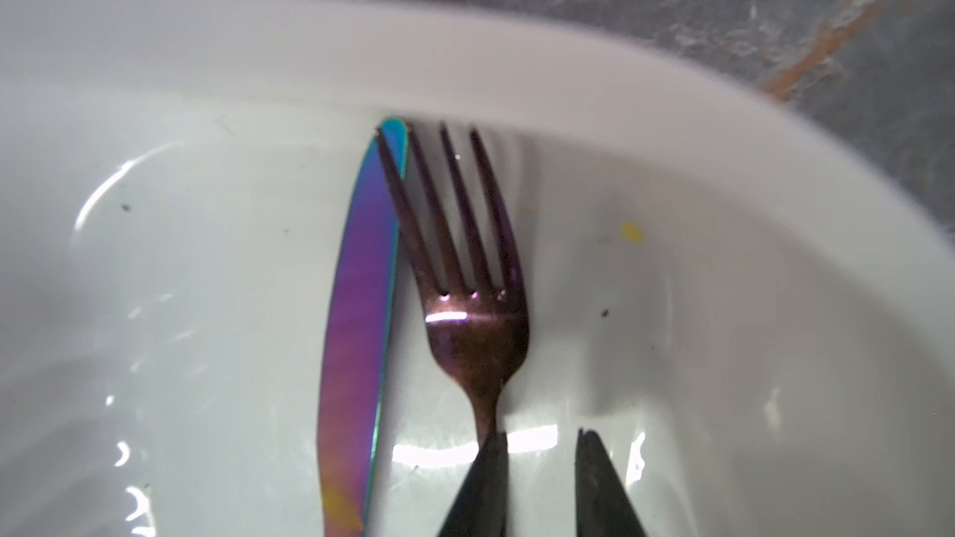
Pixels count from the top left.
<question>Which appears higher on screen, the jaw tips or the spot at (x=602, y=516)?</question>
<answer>The jaw tips</answer>
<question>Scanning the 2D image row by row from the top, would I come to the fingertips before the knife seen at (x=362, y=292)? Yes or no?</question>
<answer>No</answer>
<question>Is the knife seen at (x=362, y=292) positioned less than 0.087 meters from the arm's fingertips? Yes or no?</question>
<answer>Yes</answer>
